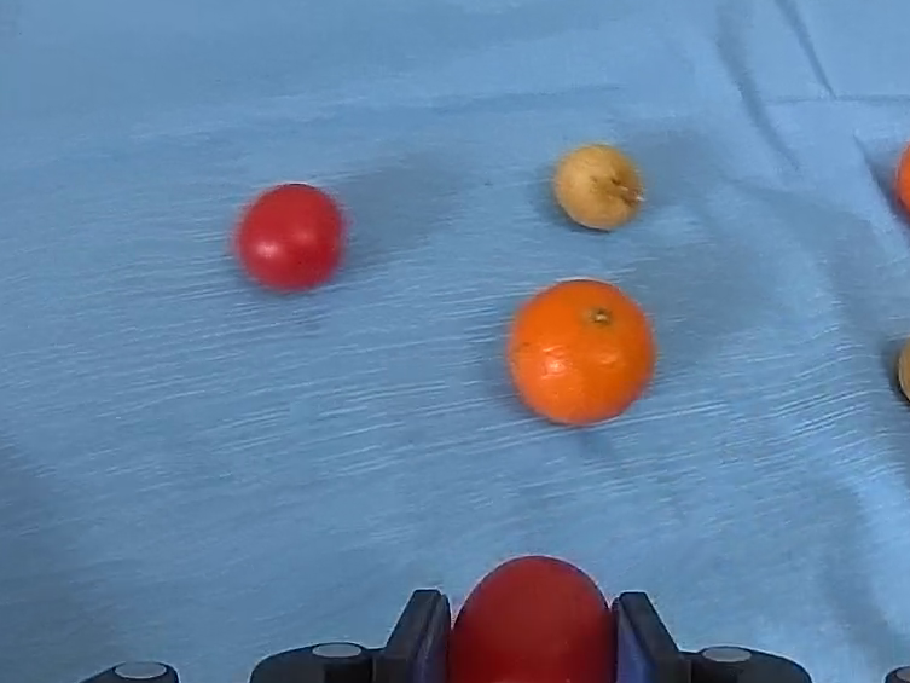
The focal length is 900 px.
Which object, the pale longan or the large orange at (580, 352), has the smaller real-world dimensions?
pale longan
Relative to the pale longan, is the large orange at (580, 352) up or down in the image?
down
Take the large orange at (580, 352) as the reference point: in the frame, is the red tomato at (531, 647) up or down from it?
down
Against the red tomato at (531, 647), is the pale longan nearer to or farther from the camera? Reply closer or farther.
farther
